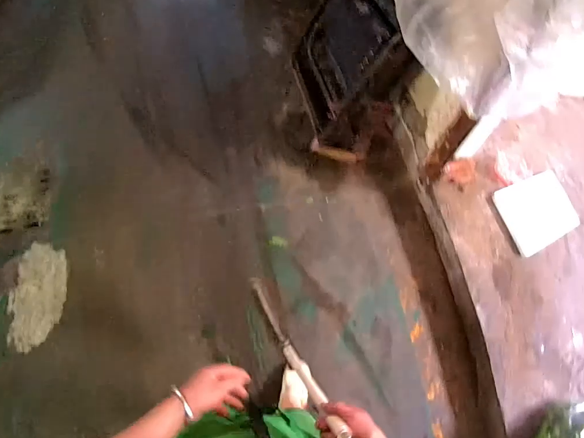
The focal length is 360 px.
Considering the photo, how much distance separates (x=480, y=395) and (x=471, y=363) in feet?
0.465

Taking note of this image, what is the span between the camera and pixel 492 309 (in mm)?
1224

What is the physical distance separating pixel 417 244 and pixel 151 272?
1.094 m

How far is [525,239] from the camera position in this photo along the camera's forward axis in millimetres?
1312

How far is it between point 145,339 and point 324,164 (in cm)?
104.9

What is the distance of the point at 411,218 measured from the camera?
1.460 meters

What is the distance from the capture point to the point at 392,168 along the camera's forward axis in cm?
154.5

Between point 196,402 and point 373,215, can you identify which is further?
point 373,215

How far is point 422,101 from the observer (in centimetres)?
138.1

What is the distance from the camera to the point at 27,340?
115.6 centimetres

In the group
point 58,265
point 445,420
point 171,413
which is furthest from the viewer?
point 58,265

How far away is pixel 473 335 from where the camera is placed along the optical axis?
1.210 meters

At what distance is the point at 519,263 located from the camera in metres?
1.287

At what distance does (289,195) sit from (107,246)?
0.807 metres

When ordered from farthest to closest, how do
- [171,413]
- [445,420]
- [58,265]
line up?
[58,265] → [445,420] → [171,413]

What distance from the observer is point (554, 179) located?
150.6 cm

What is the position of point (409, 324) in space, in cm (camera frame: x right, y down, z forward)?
(46.1, 41.0, 130.5)

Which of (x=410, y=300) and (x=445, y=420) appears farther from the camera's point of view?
(x=410, y=300)

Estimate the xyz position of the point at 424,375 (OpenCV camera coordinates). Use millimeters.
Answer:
(509, 596, 1206)

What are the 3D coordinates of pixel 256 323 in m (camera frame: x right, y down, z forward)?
(-0.134, 0.393, 1.295)

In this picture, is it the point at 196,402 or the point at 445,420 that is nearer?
the point at 196,402

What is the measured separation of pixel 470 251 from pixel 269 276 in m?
0.812

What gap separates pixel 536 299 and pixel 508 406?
471 millimetres
